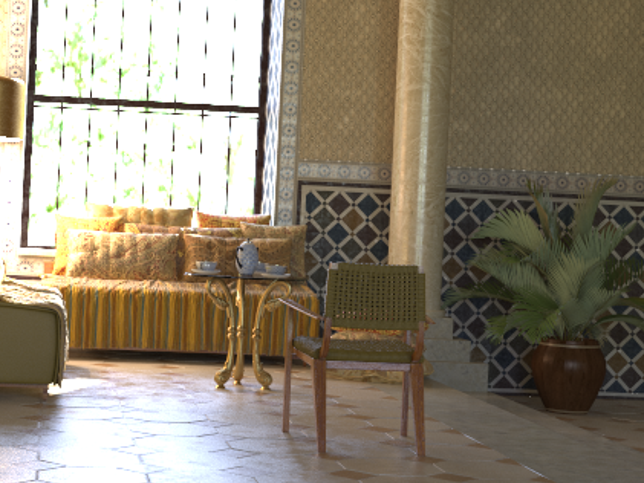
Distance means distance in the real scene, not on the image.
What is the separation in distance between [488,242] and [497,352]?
125 centimetres

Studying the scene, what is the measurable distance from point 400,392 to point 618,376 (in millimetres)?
4581

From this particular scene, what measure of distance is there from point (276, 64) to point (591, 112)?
11.9 feet

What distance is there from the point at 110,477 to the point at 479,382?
24.4 ft

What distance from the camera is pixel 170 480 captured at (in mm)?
7356

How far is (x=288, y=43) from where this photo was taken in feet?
49.5

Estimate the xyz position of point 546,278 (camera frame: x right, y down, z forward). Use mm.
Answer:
(2330, 388, 14520)

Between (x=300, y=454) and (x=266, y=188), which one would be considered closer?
(x=300, y=454)

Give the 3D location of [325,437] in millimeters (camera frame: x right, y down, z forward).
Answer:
(13, 1243, 8653)

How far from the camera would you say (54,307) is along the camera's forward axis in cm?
1006

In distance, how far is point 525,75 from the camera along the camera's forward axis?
51.3 feet

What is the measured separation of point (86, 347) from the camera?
13379mm

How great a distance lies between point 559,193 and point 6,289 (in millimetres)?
7111

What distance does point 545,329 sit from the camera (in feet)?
43.2

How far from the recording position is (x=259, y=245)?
14328mm

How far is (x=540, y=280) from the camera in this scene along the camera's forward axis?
48.1 feet

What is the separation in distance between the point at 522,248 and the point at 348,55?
285cm

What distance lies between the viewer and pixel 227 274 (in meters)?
11.8

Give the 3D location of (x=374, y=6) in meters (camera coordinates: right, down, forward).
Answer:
(0.57, -2.63, 15.27)

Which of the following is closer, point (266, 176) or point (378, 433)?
point (378, 433)

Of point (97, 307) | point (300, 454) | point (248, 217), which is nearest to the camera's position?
point (300, 454)

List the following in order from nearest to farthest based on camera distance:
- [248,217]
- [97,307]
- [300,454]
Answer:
[300,454] → [97,307] → [248,217]

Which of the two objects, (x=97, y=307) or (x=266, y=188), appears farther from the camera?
(x=266, y=188)
